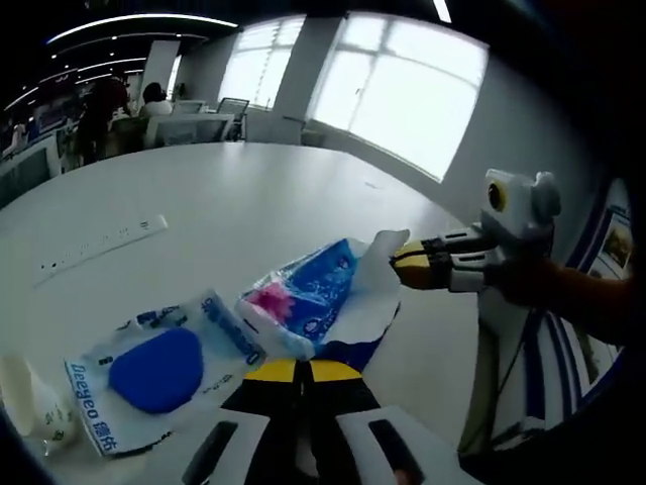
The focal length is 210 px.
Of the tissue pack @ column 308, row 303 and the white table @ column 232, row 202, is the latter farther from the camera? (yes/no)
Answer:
Yes.
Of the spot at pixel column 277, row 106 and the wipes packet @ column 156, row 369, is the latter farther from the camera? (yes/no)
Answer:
No.
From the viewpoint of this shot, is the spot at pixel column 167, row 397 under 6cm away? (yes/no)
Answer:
No.
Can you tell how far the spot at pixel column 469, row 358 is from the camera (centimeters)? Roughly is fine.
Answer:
29cm.
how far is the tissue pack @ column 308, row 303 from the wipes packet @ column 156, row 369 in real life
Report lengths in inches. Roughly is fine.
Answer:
7in.
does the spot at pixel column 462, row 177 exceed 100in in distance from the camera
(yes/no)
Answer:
No.
